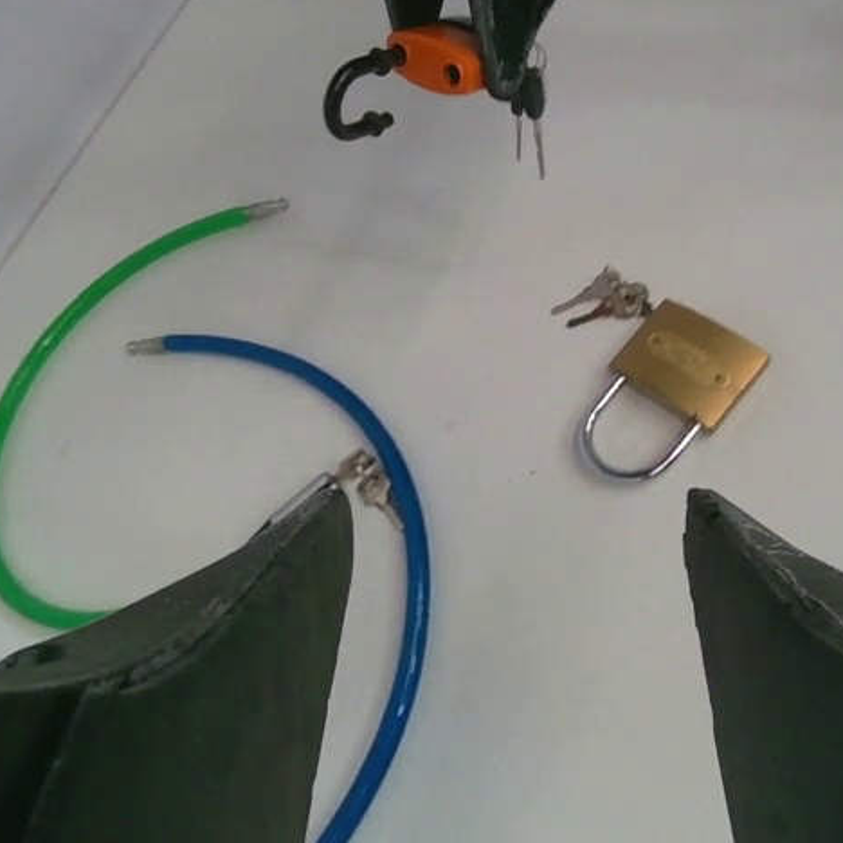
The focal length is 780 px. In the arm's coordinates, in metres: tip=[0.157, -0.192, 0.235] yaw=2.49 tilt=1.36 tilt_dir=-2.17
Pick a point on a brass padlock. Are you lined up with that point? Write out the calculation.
Brass padlock: at (688, 364)
Spot straight below the gripper: (657, 679)
Offset right in the image ≈ 0.030 m
Offset up in the image ≈ 0.150 m
Image right, in the arm's axes = (cos(yaw), sin(yaw)) = (cos(2.49), sin(2.49)) = (-0.795, 0.606)
Image up, in the arm's axes = (-sin(yaw), cos(yaw)) = (-0.606, -0.795)
Move = offset right × image right + offset up × image up = 0.030 × (-0.795, 0.606) + 0.150 × (-0.606, -0.795) = (-0.115, -0.101) m
New position = tip + move = (0.157, -0.192) + (-0.115, -0.101) = (0.042, -0.293) m
Distance to move = √((-0.115)² + (-0.101)²) = 0.153 m
Lined up (within 0.02 m)? 0.153 ≥ 0.02, so no
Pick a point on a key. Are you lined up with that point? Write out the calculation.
Key: at (604, 283)
Spot straight below the gripper: (657, 679)
Offset right in the image ≈ -0.012 m
Offset up in the image ≈ 0.220 m
Image right, in the arm's axes = (cos(yaw), sin(yaw)) = (cos(2.49), sin(2.49)) = (-0.795, 0.606)
Image up, in the arm's axes = (-sin(yaw), cos(yaw)) = (-0.606, -0.795)
Move = offset right × image right + offset up × image up = -0.012 × (-0.795, 0.606) + 0.220 × (-0.606, -0.795) = (-0.124, -0.182) m
New position = tip + move = (0.157, -0.192) + (-0.124, -0.182) = (0.033, -0.374) m
Distance to move = √((-0.124)² + (-0.182)²) = 0.220 m
Lined up (within 0.02 m)? 0.220 ≥ 0.02, so no
